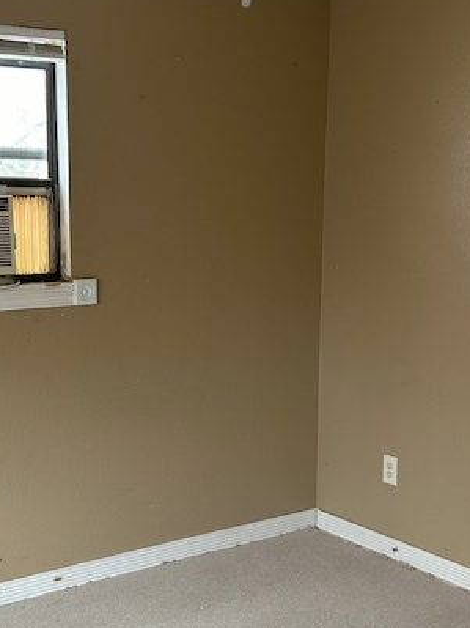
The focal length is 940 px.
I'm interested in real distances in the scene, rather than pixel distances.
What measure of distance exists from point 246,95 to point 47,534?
1851mm

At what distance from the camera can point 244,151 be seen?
12.3 feet

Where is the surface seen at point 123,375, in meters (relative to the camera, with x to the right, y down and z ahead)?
(-0.42, 0.23, 3.51)

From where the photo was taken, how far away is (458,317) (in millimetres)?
3540

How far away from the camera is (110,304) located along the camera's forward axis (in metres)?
3.44

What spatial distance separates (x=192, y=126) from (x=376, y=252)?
35.5 inches

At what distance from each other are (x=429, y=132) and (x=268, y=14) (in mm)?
795

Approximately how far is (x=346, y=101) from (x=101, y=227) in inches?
47.7

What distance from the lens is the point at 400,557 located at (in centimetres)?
379

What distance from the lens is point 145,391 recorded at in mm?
3571

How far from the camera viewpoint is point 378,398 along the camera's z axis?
388 cm

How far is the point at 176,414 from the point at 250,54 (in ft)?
4.73

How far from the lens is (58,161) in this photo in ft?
10.9

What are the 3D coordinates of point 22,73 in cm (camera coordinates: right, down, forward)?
(-74, -83, 323)

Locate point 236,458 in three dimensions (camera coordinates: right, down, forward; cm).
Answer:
(0, 60, 387)

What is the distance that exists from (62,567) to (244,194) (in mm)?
1611

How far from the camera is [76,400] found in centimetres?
339

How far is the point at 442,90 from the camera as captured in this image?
140 inches
